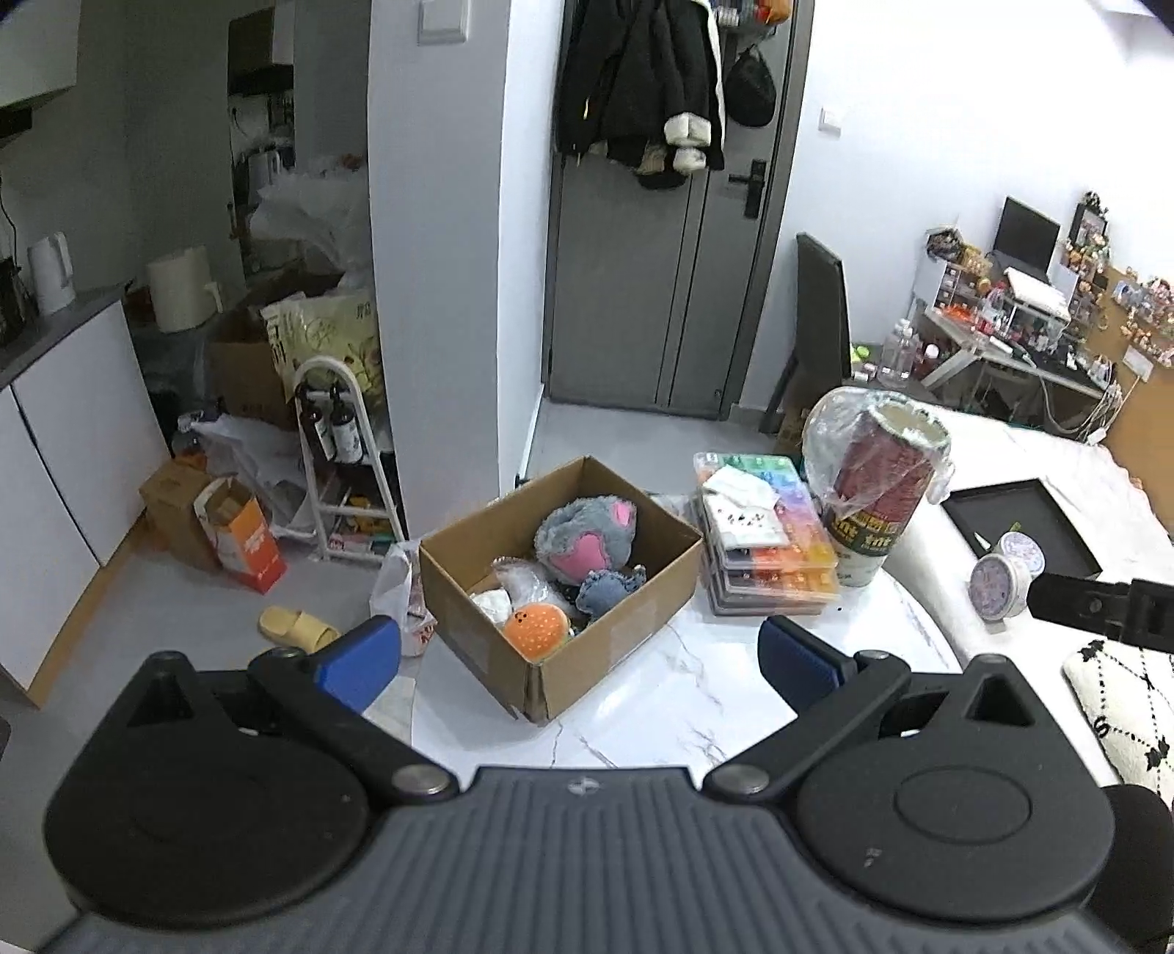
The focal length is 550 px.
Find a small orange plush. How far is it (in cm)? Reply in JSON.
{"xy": [536, 630], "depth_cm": 41.7}
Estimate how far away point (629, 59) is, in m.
1.147
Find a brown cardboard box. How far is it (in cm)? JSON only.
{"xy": [246, 379], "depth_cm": 140.5}
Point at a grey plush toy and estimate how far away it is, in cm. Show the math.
Pixel: (588, 534)
Opposite edges: (537, 558), (635, 519)
Size in pixels = sqrt((635 - 537)**2 + (558 - 519)**2) = 105 px
Real size ~ 9.7 cm
Depth = focal length * real size / size in pixels = 550 * 9.7 / 105 = 50.8 cm
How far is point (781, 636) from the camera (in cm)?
12.0
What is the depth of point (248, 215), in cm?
161.8
